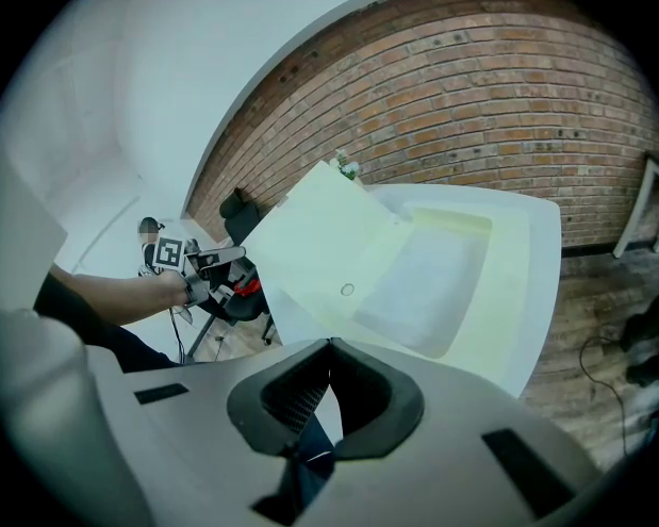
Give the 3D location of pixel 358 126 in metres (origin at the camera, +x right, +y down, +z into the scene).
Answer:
(0.130, -0.622, 0.592)

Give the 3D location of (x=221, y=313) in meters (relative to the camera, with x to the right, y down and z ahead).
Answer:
(-1.343, 0.629, 1.758)

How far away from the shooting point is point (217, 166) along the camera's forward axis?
104.4 centimetres

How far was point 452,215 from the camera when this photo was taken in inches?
10.29

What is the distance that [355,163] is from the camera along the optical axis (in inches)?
20.81

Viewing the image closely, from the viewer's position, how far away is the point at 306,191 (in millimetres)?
387

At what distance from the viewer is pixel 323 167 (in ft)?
1.287

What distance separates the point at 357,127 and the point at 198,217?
2.318 metres

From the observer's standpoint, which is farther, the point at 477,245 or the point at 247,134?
the point at 247,134

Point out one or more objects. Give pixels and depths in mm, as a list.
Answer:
- folder (382, 266): 319 mm

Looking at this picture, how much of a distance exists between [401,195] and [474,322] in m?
0.455

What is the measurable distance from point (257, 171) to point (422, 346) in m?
1.263

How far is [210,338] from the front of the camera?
2053 mm

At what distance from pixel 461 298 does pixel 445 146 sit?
708 mm

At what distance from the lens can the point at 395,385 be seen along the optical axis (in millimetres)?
53

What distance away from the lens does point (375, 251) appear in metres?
0.360

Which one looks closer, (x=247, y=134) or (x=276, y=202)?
(x=247, y=134)

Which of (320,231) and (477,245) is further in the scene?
(320,231)
